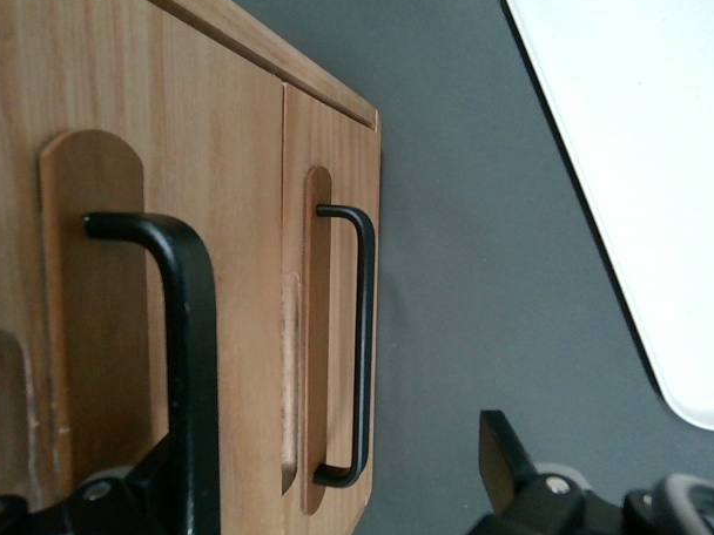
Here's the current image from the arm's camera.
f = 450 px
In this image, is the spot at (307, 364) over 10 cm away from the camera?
yes
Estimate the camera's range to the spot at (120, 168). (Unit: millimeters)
125 mm
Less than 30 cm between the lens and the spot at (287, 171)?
yes
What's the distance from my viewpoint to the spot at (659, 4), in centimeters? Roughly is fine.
30 cm
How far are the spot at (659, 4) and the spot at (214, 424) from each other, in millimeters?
375 mm
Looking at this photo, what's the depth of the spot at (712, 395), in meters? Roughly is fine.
0.32 m
